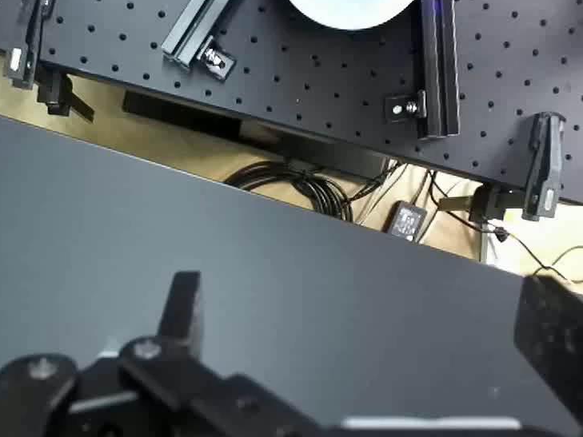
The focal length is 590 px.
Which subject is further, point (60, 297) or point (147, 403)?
point (60, 297)

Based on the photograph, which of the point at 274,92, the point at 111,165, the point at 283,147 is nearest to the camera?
the point at 111,165

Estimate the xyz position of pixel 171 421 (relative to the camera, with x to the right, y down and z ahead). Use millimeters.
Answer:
(-21, 35, 99)

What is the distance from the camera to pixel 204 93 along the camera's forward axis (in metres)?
0.580

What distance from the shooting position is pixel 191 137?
1.291 metres

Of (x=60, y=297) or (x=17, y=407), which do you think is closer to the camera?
(x=17, y=407)

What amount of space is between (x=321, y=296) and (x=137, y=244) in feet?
0.599

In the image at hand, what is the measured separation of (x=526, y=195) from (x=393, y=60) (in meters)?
0.192

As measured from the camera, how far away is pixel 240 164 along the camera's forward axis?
1.296 meters

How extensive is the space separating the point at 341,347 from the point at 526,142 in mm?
277

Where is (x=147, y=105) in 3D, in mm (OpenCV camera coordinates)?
(-275, -215, 1107)

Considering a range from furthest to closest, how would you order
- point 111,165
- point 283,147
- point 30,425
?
point 283,147
point 111,165
point 30,425

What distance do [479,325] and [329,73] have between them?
287 millimetres

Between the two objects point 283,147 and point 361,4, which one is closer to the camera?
point 361,4

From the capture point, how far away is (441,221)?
4.532ft

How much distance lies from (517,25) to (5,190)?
0.523 meters

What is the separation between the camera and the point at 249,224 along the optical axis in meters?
0.552

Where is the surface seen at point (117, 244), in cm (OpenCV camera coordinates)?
(-16.6, 2.5, 55.2)

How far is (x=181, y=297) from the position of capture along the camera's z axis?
0.453ft

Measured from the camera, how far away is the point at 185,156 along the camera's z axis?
129.5 centimetres

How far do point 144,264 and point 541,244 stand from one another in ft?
3.617

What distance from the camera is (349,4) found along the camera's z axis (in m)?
0.558

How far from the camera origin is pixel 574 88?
0.610 m
